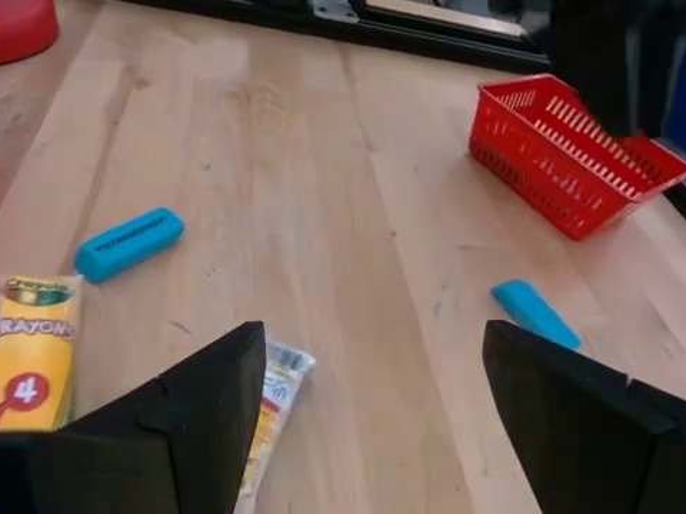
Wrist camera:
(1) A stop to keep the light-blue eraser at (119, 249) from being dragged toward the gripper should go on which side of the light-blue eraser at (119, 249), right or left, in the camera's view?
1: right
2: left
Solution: 1
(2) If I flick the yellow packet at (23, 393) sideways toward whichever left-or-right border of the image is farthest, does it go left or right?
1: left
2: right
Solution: 2
